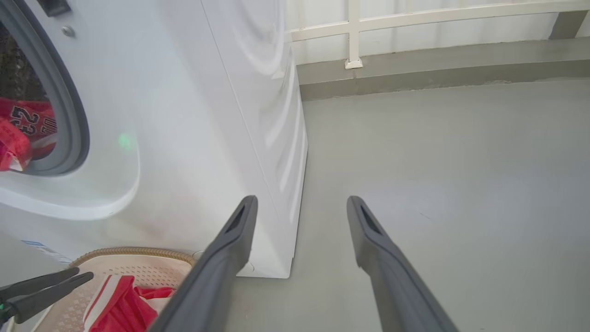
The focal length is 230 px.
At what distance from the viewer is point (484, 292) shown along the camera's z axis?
368 mm

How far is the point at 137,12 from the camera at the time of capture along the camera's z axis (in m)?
0.135

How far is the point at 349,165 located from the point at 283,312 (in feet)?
1.362

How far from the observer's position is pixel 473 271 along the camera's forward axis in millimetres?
394

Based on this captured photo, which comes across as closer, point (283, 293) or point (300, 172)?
point (283, 293)

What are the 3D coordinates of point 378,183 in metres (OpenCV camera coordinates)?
(0.215, -0.004, 0.579)

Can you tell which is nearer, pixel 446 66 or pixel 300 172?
pixel 300 172

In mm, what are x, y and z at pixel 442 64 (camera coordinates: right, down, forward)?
(575, -468, 853)

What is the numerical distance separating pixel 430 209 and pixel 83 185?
0.631m

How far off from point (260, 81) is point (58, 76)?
0.201 metres

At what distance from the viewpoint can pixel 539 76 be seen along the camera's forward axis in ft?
2.547

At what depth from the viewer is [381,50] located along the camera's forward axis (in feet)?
3.309

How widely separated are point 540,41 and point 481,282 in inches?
45.42

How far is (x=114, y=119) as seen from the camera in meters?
0.216

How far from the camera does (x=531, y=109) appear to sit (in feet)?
2.228

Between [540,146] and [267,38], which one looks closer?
[267,38]

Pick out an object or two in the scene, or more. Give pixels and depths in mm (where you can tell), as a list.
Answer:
- red jersey (27, 117)
- white railing (353, 32): 885 mm
- grey gasket (76, 120): 224 mm

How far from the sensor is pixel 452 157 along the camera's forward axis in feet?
1.950
